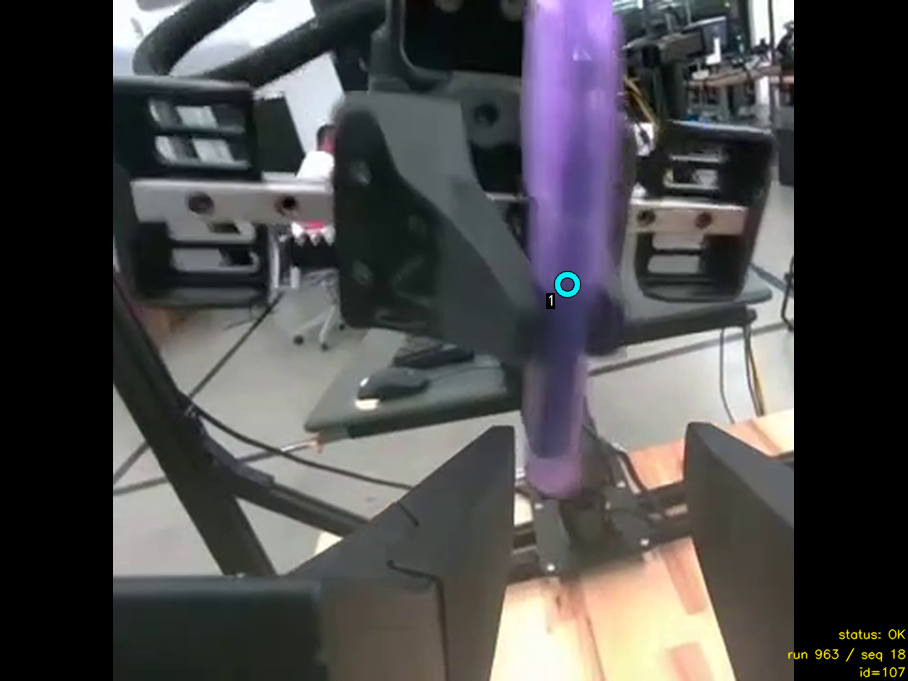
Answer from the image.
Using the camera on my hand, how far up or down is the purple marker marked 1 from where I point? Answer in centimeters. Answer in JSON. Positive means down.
{"down_cm": -2.9}
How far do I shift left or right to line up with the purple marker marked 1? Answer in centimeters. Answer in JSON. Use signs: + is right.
{"right_cm": -0.7}
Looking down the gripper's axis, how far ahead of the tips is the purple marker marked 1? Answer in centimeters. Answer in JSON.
{"estimate_cm": 0.6}
